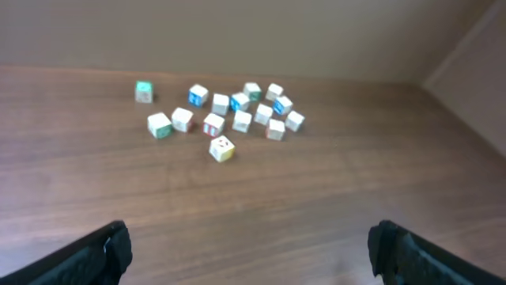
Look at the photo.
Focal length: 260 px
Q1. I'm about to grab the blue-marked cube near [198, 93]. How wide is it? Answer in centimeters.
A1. 3.9 cm

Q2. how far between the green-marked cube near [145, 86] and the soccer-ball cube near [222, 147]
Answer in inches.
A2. 8.1 in

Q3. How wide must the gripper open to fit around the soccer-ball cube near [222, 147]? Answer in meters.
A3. 0.043 m

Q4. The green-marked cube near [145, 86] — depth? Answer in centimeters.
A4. 50.4 cm

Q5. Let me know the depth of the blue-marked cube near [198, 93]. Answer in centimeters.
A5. 53.4 cm

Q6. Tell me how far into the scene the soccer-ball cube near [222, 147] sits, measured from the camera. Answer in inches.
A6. 17.7 in

